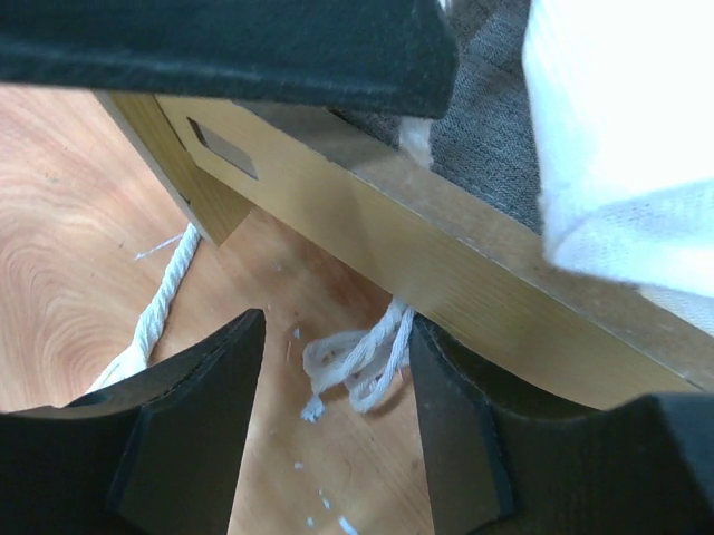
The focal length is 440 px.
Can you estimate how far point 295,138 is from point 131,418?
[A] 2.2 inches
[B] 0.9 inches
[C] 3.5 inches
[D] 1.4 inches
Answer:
A
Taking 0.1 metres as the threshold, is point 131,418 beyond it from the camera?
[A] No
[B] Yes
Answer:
A
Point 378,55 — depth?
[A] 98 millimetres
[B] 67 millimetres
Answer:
B
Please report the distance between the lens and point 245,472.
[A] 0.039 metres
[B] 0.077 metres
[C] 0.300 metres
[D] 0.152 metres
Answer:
D
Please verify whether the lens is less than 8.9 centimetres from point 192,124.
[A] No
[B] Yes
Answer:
A
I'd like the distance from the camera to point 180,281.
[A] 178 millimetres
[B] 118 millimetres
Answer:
A
